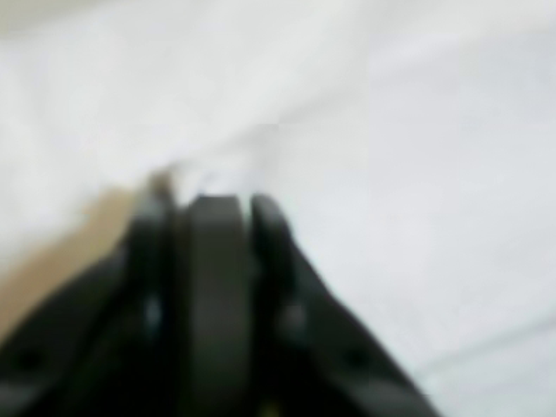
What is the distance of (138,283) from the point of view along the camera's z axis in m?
0.10

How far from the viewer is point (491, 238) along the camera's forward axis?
0.15 meters

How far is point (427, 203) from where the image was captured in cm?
14.7

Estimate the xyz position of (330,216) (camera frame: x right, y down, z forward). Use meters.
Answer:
(0.009, 0.002, 0.144)

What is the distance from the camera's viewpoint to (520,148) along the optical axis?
148 mm

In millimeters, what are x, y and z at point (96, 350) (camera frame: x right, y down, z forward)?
(-22, 17, 88)

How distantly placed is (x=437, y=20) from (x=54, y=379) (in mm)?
103

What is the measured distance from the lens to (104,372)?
3.38 inches

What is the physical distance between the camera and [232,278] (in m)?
0.10

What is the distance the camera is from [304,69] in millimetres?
144

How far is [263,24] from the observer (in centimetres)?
14.4

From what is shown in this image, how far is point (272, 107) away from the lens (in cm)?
14.4

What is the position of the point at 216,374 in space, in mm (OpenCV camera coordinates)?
(-8, 21, 96)
